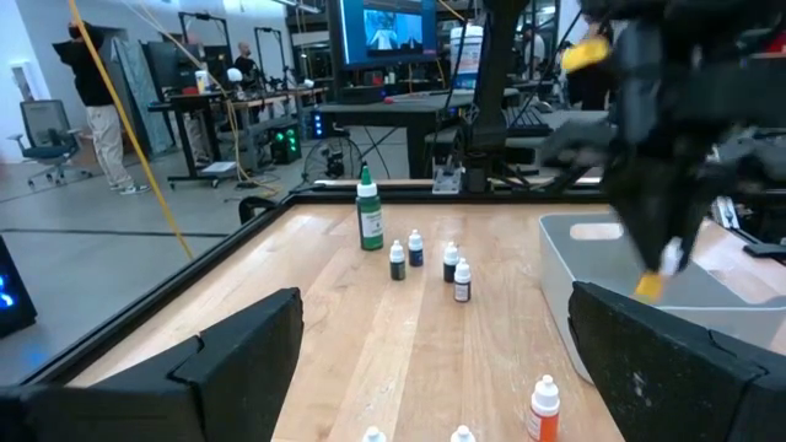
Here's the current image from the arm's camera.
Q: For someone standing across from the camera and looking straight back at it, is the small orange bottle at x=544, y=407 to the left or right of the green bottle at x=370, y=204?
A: left
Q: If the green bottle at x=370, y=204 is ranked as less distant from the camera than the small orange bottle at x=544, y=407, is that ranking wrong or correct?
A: wrong
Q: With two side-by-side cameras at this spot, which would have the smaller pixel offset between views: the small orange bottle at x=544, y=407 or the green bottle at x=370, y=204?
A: the green bottle
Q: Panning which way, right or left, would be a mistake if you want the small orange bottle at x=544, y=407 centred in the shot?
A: left
